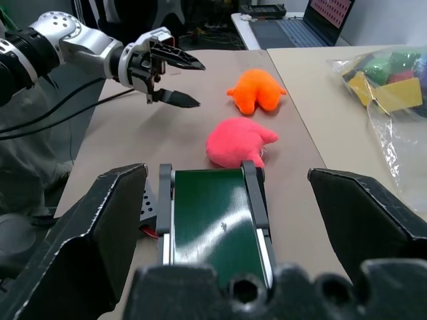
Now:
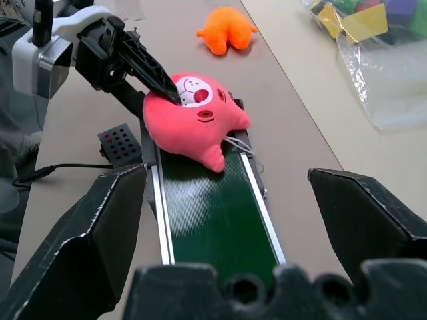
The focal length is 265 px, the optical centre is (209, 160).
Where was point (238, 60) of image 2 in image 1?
[265, 120]
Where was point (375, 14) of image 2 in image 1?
[409, 87]
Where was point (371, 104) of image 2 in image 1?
[404, 181]
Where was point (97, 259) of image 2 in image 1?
on the gripper
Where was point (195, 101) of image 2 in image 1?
moved
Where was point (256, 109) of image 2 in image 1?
[279, 173]
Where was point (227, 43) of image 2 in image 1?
[256, 103]
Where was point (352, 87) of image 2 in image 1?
[383, 159]
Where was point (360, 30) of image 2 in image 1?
[392, 101]
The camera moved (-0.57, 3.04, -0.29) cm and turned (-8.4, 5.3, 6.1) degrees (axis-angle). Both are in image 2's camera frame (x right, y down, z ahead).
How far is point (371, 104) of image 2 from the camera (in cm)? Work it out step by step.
In image 1: (404, 181)
Lens distortion: small
Corrected for the turn = (404, 181) rotated by (8.4, -5.3, -6.1) degrees = (368, 124)
Disparity in y = 124 - 104 = 20 px
Pixels from centre = 124 - 160 = -36 px
Depth = (focal length × move down - pixels from centre × move ahead) / disparity = (265 × 3.04 - (-36) × (-0.29)) / 20 = (805.6 - 10.44) / 20 = 795.16 / 20 = 39.8 cm
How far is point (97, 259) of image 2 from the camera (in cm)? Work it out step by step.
In image 1: it moves with the camera, so can't triangulate
Depth ≈ 6.0 cm
